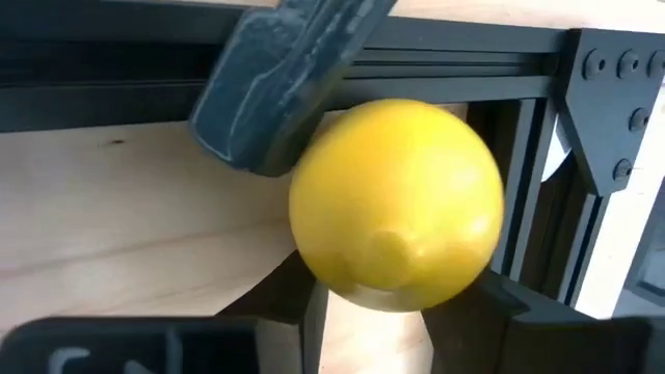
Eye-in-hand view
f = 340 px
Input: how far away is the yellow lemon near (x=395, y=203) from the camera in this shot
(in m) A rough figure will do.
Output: About 0.06m from the camera.
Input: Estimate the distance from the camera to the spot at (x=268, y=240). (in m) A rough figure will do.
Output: Approximately 0.10m.
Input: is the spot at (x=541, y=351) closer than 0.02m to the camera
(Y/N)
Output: N
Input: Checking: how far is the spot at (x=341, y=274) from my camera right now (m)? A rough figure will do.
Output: Around 0.07m.
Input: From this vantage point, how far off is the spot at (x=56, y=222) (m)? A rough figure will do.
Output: Depth: 0.07m.
